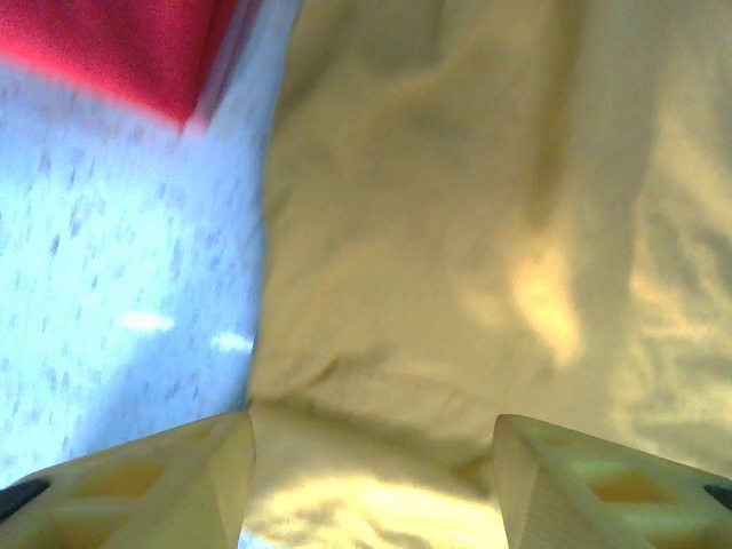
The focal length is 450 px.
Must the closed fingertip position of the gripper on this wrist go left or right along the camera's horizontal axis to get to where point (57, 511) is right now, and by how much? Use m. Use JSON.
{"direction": "left", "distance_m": 0.041}

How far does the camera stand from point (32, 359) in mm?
162

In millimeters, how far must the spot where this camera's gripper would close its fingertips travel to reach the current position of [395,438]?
115

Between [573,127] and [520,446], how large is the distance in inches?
5.60

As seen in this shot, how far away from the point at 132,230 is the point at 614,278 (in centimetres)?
19.8

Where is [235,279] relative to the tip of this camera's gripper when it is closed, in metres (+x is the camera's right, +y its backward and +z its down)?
(-0.050, -0.074, -0.032)

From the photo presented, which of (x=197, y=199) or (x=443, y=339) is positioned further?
(x=443, y=339)

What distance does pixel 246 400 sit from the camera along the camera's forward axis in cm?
18.2

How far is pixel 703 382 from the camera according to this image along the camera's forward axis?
22.4cm

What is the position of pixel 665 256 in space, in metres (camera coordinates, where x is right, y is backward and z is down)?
(0.135, -0.198, -0.008)

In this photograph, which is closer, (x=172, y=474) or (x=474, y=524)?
(x=172, y=474)

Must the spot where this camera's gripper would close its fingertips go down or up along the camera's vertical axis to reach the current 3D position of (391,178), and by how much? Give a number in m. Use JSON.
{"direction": "up", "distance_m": 0.070}

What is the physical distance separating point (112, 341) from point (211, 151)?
0.263 feet

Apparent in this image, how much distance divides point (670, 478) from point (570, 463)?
0.044 ft

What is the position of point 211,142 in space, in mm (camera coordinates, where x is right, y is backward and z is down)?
(-53, -152, -45)

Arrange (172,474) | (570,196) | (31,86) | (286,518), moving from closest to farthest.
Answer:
(172,474) < (31,86) < (570,196) < (286,518)

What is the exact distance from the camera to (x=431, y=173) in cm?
16.9

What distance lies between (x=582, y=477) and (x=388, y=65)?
0.14m

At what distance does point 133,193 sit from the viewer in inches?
6.01

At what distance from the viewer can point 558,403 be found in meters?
0.21

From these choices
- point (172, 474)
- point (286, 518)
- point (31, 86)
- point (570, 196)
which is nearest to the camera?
point (172, 474)

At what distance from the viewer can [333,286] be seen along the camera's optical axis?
0.575 feet

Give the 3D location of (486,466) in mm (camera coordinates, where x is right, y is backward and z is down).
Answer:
(55, -203, 88)

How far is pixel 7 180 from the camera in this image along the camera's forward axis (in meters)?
0.14

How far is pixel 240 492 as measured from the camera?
0.09 metres

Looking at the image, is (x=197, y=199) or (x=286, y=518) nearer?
(x=197, y=199)

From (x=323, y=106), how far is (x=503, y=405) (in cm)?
15.2
